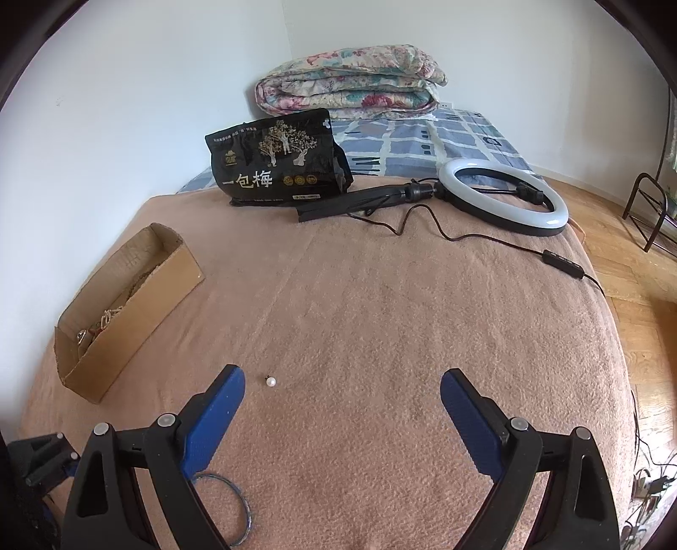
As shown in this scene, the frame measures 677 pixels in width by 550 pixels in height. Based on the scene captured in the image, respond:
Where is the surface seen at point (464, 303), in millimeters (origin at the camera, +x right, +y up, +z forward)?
(126, -10, 243)

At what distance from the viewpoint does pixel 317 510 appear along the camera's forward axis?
0.461 feet

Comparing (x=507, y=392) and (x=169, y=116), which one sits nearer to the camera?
(x=507, y=392)

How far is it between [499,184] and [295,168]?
38.4 centimetres

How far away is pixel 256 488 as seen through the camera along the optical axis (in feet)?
0.50

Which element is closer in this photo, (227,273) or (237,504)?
(237,504)

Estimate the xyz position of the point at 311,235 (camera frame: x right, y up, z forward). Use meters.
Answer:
(-0.039, 0.078, 0.347)

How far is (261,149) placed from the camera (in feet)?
1.14

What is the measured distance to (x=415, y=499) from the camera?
138 mm

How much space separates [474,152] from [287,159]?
519 mm

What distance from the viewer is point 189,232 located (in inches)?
16.26

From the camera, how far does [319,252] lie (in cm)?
32.1

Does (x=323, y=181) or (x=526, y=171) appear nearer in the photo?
(x=323, y=181)

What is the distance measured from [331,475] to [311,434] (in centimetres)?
3.7

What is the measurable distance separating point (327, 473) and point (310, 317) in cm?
14.7

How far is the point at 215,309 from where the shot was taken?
0.28 metres

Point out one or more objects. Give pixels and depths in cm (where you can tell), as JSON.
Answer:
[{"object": "box", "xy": [140, 313], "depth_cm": 24.3}, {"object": "pearl", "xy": [270, 382], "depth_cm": 21.3}, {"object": "ring light", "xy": [504, 195]}, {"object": "bangle", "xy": [246, 508]}, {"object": "black snack bag", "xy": [279, 159], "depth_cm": 35.0}, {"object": "folded floral quilt", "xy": [351, 83], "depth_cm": 73.7}]

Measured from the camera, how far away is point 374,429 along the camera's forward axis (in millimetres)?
179
